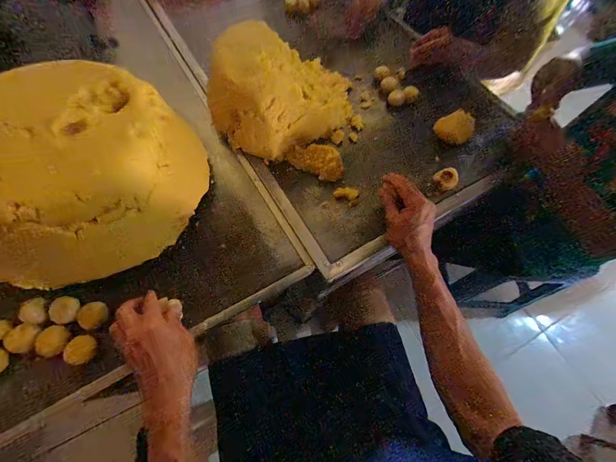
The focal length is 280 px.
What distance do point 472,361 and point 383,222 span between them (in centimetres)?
23.9

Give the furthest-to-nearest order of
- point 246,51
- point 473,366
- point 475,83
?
1. point 475,83
2. point 246,51
3. point 473,366

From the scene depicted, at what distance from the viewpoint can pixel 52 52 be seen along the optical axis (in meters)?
0.58

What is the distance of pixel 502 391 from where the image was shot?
37.3 centimetres

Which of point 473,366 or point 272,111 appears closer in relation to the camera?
point 473,366

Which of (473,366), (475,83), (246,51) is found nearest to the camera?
(473,366)

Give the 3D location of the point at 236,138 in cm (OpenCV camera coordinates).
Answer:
(-13.4, -17.3, 52.0)

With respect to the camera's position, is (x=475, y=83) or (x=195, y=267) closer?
(x=195, y=267)

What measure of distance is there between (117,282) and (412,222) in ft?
1.45

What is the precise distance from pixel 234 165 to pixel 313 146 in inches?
6.20

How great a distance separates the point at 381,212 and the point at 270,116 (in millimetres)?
250

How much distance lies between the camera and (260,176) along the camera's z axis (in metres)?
0.53

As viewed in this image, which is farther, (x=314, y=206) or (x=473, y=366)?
(x=314, y=206)

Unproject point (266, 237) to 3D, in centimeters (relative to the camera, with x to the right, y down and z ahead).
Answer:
(-7.2, 1.2, 48.6)

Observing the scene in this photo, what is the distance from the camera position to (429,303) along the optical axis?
1.416 feet

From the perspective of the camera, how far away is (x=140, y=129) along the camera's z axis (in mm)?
382

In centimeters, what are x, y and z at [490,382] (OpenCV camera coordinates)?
(25.0, 20.8, 38.2)

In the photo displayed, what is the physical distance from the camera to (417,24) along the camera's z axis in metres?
0.70

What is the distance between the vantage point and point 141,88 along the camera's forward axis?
16.18 inches

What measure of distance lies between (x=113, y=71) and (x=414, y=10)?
2.355 feet

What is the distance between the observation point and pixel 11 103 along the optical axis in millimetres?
375

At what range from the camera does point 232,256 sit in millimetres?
473

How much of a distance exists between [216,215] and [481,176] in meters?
0.50
